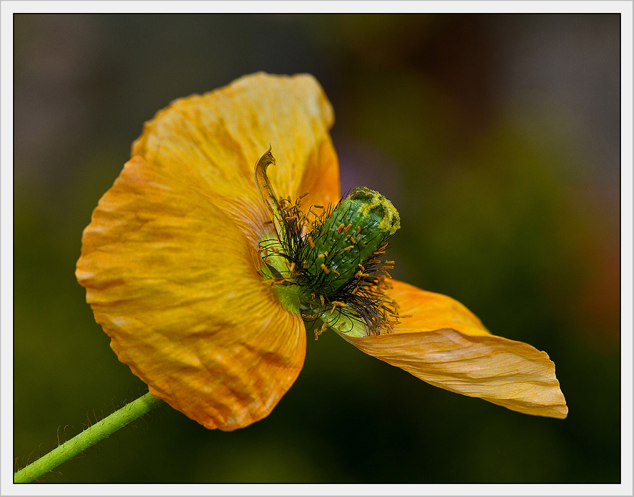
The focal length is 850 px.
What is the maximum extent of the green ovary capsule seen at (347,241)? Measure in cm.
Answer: It comes to about 1.6 cm.
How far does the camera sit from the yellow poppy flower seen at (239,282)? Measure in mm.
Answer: Its depth is about 103 mm.
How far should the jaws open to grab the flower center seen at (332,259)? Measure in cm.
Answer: Best guess: 1.9 cm.
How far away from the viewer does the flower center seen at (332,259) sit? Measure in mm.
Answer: Roughly 112 mm.
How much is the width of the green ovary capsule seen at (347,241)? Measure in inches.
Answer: Probably around 0.3 in.
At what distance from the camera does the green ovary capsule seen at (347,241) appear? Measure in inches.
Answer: Approximately 4.4 in.
